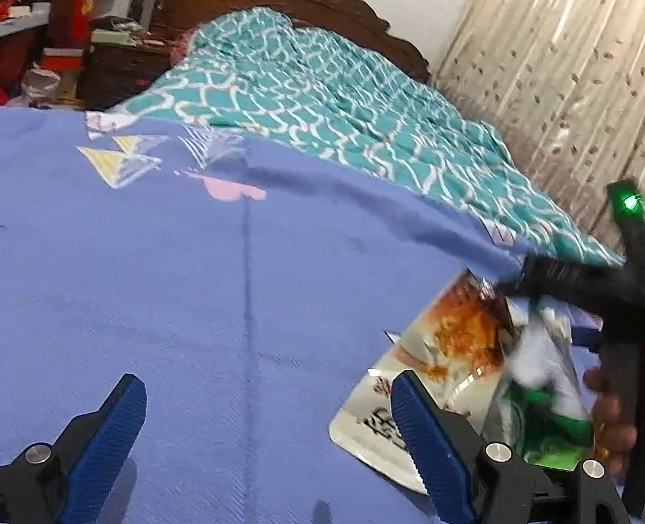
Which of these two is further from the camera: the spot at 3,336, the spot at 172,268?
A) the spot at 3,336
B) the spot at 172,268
B
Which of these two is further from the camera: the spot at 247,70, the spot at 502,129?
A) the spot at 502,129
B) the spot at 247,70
A
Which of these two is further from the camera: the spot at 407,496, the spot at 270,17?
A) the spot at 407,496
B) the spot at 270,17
B
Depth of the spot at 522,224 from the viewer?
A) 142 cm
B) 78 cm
B
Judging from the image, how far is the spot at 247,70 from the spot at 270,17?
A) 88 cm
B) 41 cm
A
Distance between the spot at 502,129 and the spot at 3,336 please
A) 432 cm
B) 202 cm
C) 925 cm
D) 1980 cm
B
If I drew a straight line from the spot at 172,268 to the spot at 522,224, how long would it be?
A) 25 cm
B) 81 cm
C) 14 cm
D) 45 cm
B
